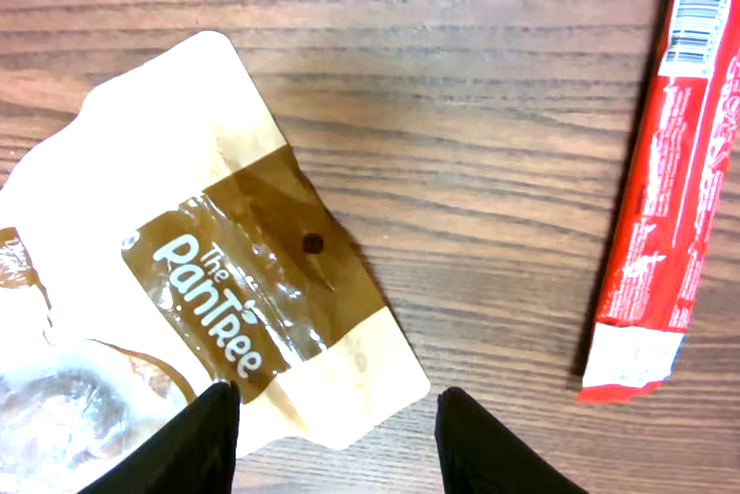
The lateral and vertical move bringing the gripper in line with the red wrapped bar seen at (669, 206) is 10.5 cm right and 2.4 cm up.
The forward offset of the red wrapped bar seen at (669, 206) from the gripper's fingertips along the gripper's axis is 6.3 cm.
